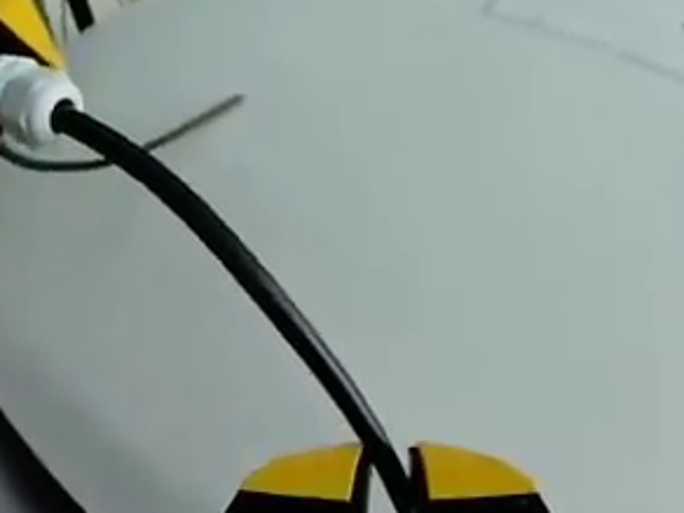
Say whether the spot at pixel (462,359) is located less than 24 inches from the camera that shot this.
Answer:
yes
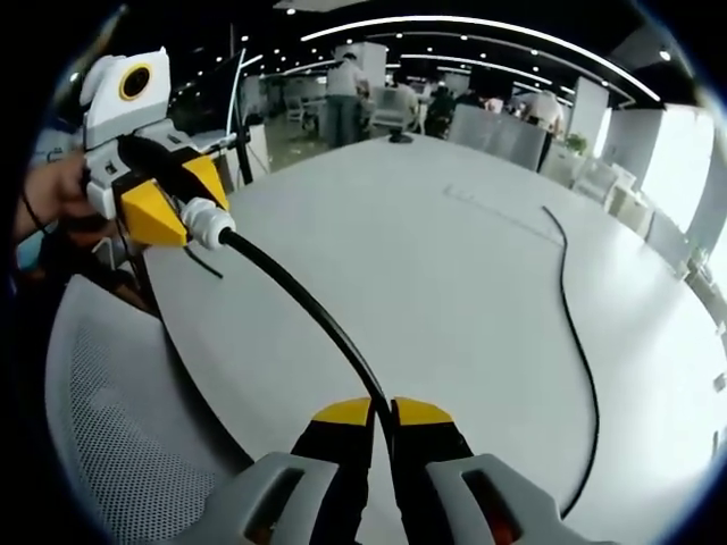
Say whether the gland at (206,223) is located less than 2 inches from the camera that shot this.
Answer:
no
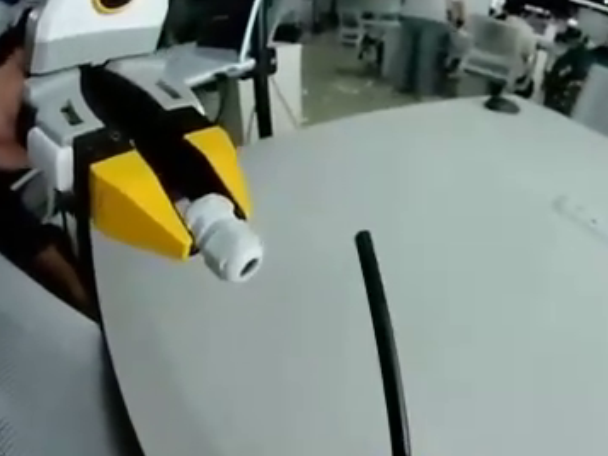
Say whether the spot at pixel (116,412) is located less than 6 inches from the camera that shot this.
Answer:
no
